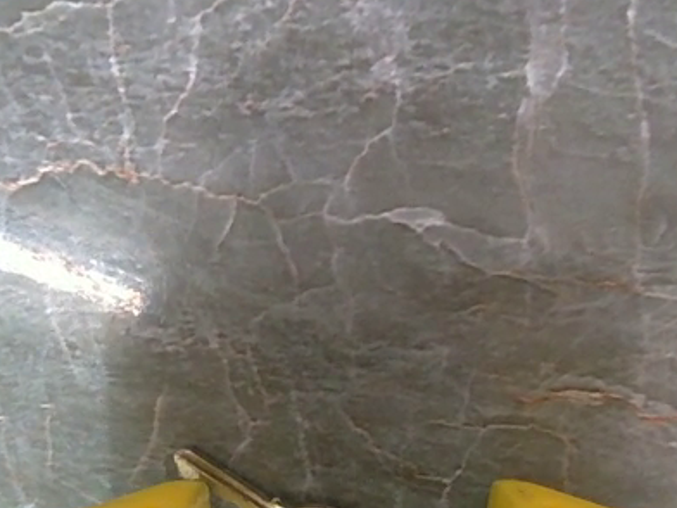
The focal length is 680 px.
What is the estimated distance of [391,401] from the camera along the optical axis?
8.9 centimetres

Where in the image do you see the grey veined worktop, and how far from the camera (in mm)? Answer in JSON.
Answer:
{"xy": [479, 107], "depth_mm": 79}

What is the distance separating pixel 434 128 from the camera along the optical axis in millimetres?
79

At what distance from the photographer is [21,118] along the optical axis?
0.083 metres

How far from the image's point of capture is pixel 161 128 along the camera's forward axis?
82 millimetres

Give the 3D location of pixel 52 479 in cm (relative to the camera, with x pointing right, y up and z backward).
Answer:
(-4.0, -3.2, -9.5)

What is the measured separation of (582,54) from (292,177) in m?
0.036

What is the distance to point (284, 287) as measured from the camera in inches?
3.38

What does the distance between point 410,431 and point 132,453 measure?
1.52 inches

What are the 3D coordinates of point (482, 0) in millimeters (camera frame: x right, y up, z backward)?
(16, 28, -76)

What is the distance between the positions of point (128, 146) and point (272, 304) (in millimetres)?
26

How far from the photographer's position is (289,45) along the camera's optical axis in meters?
0.078

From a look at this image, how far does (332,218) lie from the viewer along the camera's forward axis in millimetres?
83

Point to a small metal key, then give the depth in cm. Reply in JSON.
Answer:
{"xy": [234, 486], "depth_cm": 9.3}

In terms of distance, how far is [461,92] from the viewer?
0.078 m
